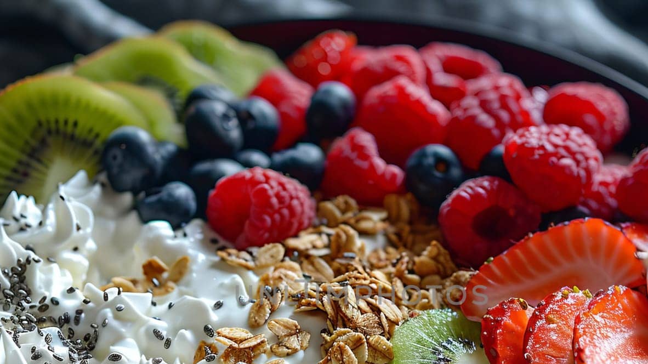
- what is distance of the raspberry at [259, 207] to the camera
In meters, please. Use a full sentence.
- The distance from the camera to the raspberry at [259, 207] is 0.251 m.
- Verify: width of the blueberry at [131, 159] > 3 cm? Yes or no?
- No.
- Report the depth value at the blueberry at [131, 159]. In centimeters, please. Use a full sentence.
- Along the camera's viewing axis, the blueberry at [131, 159] is 25.9 cm out.
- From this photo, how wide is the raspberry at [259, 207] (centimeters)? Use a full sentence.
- For the raspberry at [259, 207], the width is 2.2 cm.
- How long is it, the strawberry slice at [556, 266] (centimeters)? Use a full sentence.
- The length of the strawberry slice at [556, 266] is about 3.3 cm.
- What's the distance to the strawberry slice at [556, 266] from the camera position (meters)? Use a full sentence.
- Seen from the camera, the strawberry slice at [556, 266] lies at a depth of 0.240 m.
